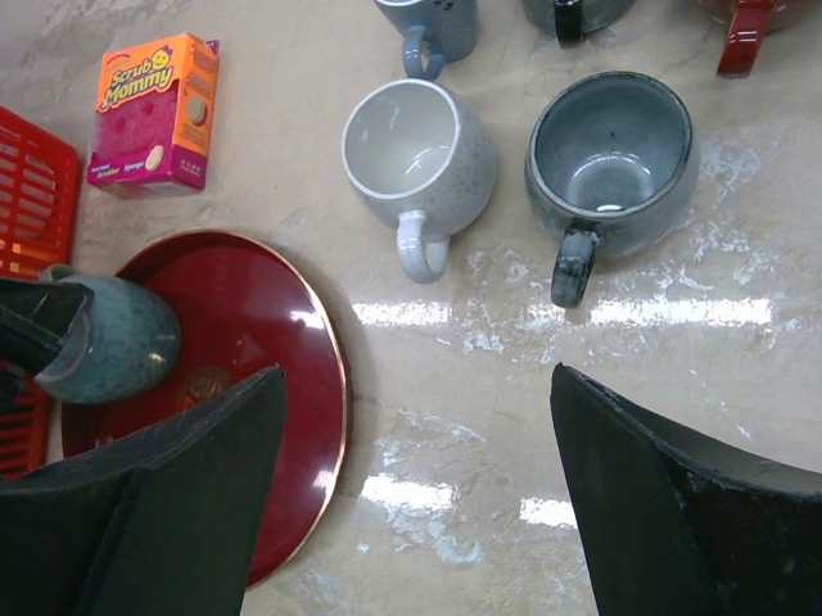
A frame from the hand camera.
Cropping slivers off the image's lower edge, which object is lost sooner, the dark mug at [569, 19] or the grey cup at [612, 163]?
the grey cup
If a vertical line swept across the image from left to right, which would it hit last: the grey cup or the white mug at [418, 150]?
the grey cup
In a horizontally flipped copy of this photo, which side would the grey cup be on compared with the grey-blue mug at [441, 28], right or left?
left
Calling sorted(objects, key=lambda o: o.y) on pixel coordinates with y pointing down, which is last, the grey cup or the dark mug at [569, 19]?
the grey cup
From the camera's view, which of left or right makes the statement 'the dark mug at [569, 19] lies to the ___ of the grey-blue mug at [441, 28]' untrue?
left
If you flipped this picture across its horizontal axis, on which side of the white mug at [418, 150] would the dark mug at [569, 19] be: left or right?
right
